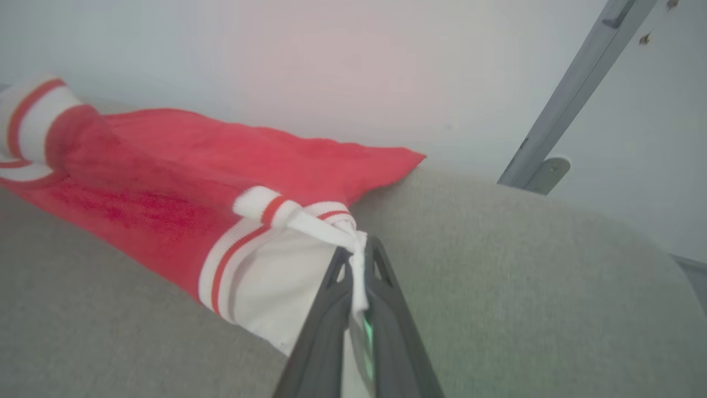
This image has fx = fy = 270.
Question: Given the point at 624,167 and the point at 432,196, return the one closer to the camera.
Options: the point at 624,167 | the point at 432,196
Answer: the point at 432,196

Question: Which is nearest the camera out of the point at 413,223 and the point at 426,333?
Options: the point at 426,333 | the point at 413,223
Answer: the point at 426,333

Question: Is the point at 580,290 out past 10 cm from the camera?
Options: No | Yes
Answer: Yes

